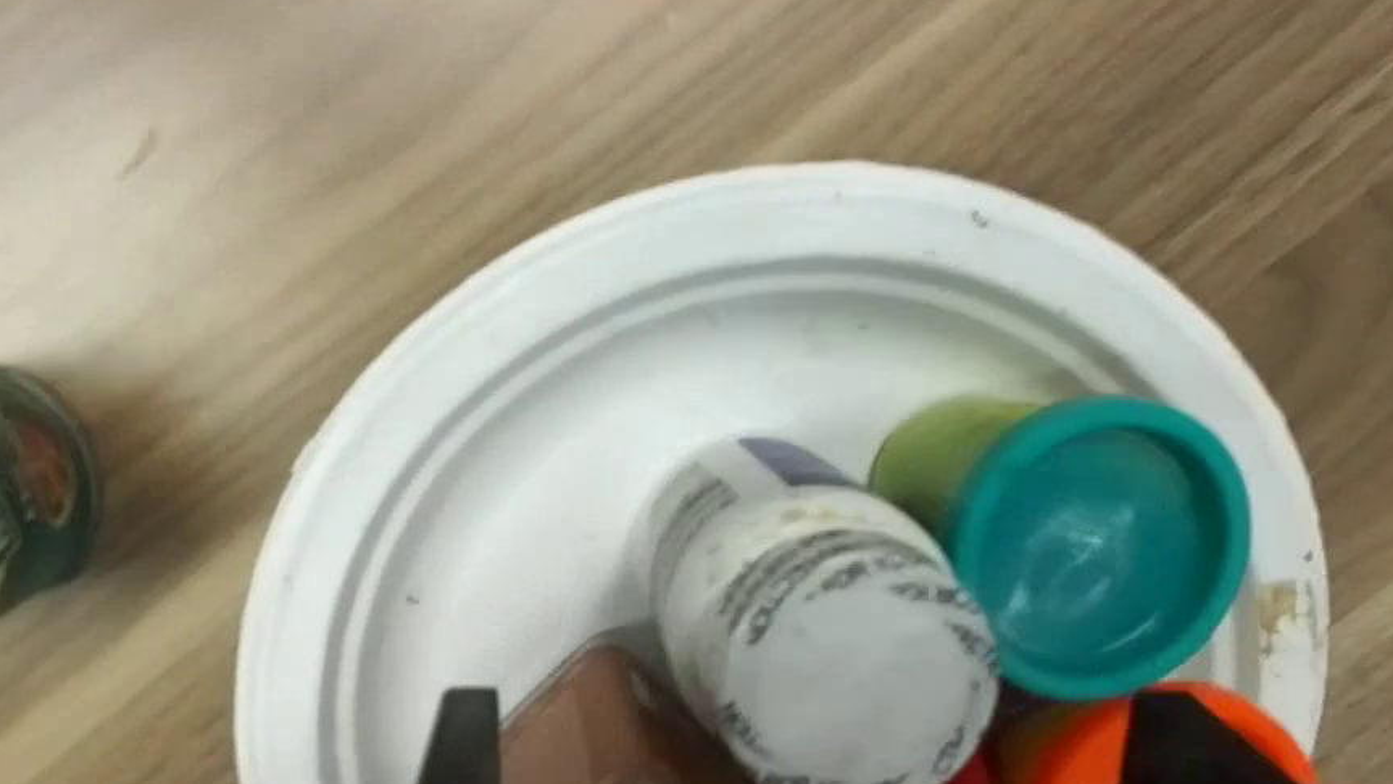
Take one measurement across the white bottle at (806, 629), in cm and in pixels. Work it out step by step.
Actual size ~ 4.1 cm
Opposite edges: (704, 722), (920, 527)
Size in pixels = sqrt((920 - 704)**2 + (722 - 527)**2) = 291 px
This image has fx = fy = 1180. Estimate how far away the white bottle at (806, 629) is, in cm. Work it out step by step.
Depth = focal length * actual size / size in pixels = 1180 * 4.1 / 291 = 16.6 cm
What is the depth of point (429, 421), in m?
0.22
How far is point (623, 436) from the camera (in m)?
0.23
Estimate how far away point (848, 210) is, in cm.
20.7
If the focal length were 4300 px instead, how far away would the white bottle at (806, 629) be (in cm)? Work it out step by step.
Depth = focal length * actual size / size in pixels = 4300 * 4.1 / 291 = 60.6 cm
